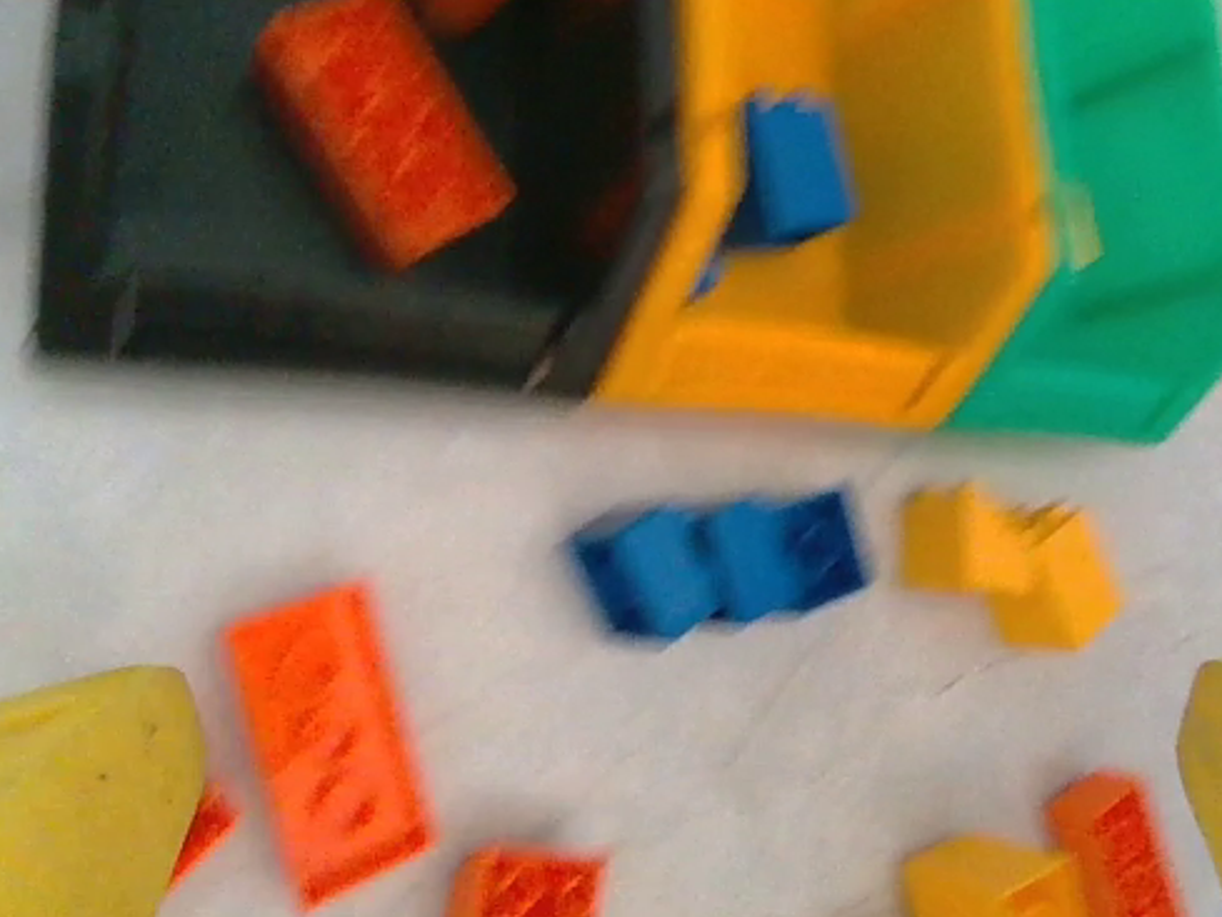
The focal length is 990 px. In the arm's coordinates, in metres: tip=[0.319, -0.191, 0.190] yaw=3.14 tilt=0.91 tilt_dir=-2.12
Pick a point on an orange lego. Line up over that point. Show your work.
Orange lego: pixel (308, 660)
Going straight down, the gripper lands at: (296, 671)
Gap right in the image ≈ 0.003 m
Gap up in the image ≈ 0.002 m
Image right, in the arm's axes = (cos(yaw), sin(yaw)) = (cos(3.14), sin(3.14)) = (-1.000, 0.002)
Image up, in the arm's axes = (-sin(yaw), cos(yaw)) = (-0.002, -1.000)
Move = gap right × image right + gap up × image up = 0.003 × (-1.000, 0.002) + 0.002 × (-0.002, -1.000) = (-0.003, -0.002) m
New position = tip + move = (0.319, -0.191) + (-0.003, -0.002) = (0.316, -0.193) m
Length of the move = √((-0.003)² + (-0.002)²) = 0.004 m
Lined up already (within 0.02 m)? 0.004 < 0.02, so yes
